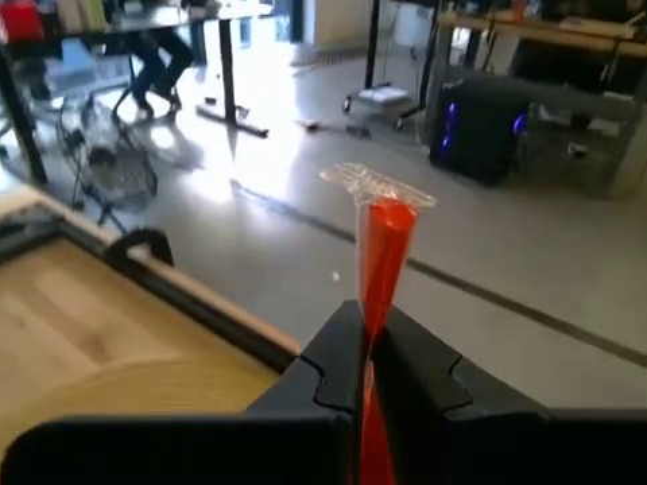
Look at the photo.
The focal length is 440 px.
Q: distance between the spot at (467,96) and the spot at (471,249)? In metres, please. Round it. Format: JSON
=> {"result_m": 1.0}
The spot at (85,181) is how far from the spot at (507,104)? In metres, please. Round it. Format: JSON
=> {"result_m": 2.3}
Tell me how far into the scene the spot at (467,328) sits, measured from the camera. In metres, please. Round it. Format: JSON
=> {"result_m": 1.6}
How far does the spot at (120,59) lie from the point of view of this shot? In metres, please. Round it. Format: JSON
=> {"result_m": 3.2}
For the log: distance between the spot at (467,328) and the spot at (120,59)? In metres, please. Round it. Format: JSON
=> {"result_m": 3.0}
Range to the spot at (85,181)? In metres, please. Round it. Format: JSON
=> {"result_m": 2.3}
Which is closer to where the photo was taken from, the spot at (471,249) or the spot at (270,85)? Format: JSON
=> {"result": "spot at (471,249)"}
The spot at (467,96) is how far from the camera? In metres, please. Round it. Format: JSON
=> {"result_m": 2.5}
